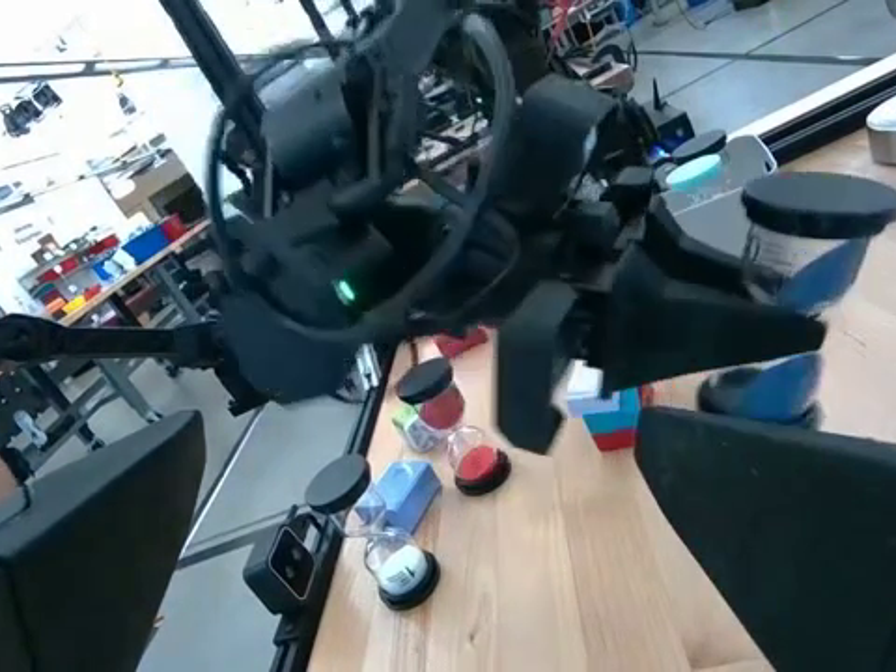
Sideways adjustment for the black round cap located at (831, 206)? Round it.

right 0.15 m

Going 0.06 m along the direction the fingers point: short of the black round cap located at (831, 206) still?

yes

